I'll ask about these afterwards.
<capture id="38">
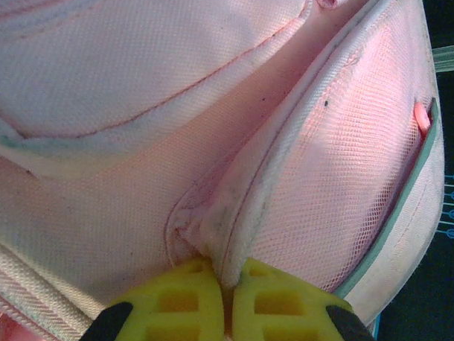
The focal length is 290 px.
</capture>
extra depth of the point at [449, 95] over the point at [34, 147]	21.2 in
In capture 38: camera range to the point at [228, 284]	2.8 in
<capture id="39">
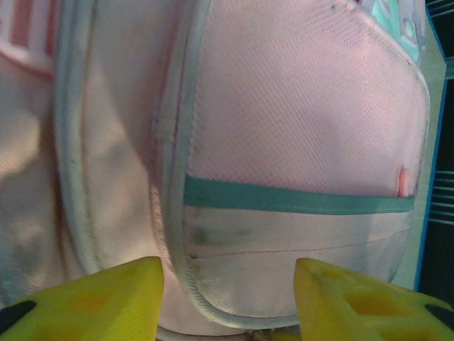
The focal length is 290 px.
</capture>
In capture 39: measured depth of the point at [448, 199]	24.7 in
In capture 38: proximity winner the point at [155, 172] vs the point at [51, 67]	The point at [51, 67]
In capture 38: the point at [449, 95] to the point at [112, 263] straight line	29.3 in
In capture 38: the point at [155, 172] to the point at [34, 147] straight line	1.3 in
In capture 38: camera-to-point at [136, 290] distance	2.7 in
